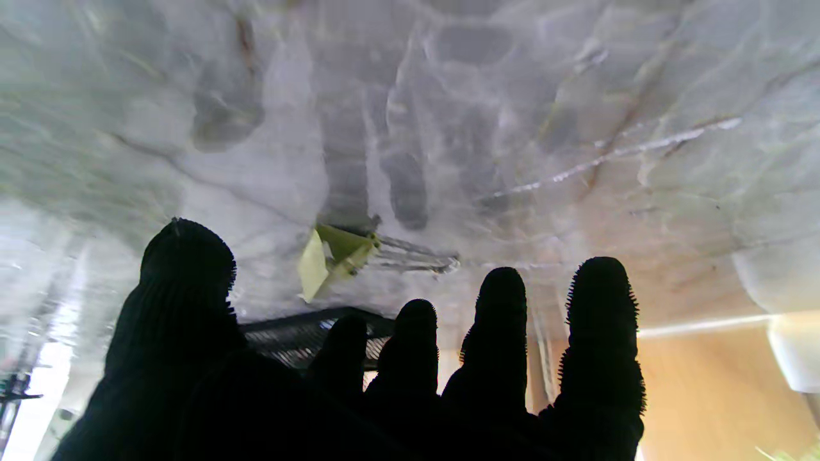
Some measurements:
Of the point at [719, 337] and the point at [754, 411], the point at [754, 411] is higher.
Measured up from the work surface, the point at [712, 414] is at 95 millimetres.
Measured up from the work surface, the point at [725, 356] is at 38 millimetres.
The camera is 69 millimetres above the work surface.
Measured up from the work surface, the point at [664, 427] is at 106 millimetres.
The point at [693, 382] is 62 millimetres above the work surface.
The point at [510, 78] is 0 millimetres above the work surface.
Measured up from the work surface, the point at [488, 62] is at 0 millimetres.
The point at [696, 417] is 97 millimetres above the work surface.
